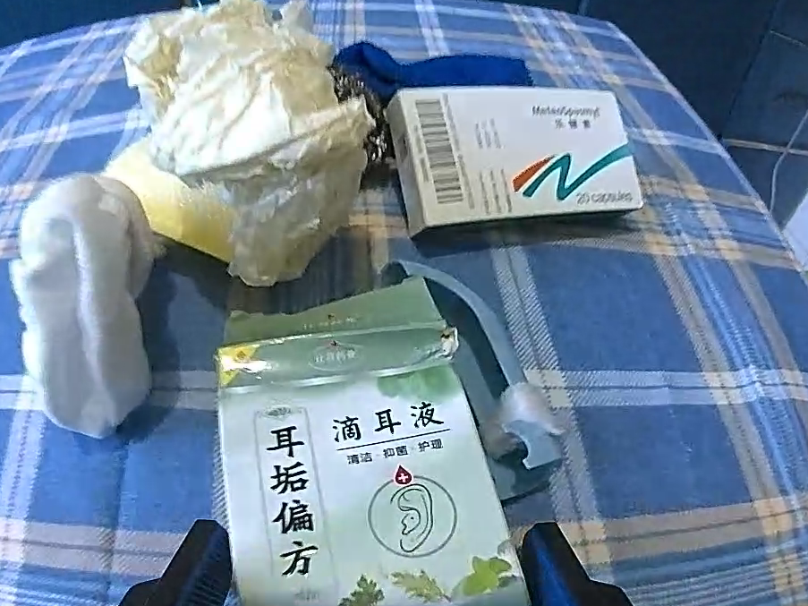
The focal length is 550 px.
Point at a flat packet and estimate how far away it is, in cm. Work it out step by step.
Location: (367, 518)
Opposite edges: (230, 533), (492, 475)
Apparent size = √((492 - 230)² + (533 - 475)²) = 268 px
Real size ≈ 5.6 cm
Distance from the camera = focal length × real size / apparent size = 550 × 5.6 / 268 = 11.5 cm
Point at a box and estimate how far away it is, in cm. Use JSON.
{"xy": [519, 160], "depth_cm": 17.5}
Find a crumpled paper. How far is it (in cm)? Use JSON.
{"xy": [250, 133], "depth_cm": 11.1}
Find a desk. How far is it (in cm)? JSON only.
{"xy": [707, 402], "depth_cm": 15.9}
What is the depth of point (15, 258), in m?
0.178
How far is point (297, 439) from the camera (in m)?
0.118
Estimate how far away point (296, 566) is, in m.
0.103
